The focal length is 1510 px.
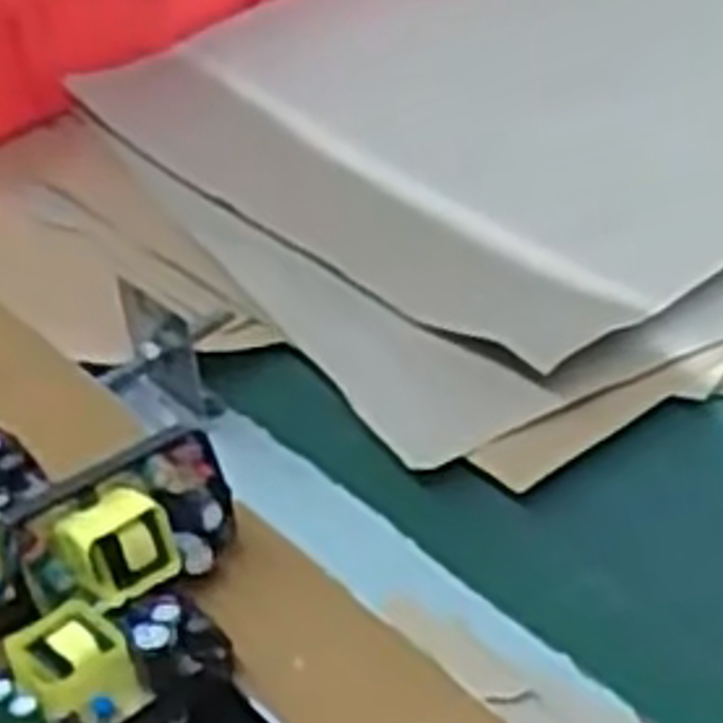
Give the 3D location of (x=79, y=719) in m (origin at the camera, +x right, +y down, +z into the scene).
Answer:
(-0.076, 0.097, 0.410)

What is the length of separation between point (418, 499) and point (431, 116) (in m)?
0.557

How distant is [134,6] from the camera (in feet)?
2.914

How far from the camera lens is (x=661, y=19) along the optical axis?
993mm

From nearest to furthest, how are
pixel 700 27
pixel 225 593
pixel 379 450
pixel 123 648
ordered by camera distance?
pixel 123 648, pixel 225 593, pixel 379 450, pixel 700 27

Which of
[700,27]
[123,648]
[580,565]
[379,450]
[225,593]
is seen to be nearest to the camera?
[123,648]

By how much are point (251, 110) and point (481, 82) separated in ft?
0.929

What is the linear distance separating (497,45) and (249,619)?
24.82 inches

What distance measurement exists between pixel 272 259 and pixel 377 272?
0.167 ft

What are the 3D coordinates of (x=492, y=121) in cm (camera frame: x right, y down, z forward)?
(9.1, -16.4, 106.1)

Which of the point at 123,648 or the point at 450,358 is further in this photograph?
the point at 450,358

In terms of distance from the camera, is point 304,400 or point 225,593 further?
point 304,400

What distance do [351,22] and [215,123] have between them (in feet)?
0.669

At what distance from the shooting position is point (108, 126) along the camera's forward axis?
2.640 feet

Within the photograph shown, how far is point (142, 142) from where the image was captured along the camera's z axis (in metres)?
0.804

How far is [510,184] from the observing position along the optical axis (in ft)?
3.534

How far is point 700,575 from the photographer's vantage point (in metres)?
0.532

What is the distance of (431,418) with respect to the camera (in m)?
0.600

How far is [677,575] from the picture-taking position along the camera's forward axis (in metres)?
0.532

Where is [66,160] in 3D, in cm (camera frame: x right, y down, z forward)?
(-14.7, -9.9, 80.1)

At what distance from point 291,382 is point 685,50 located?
0.491m

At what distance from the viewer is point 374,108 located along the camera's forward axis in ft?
3.334

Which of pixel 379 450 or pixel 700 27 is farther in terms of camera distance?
pixel 700 27
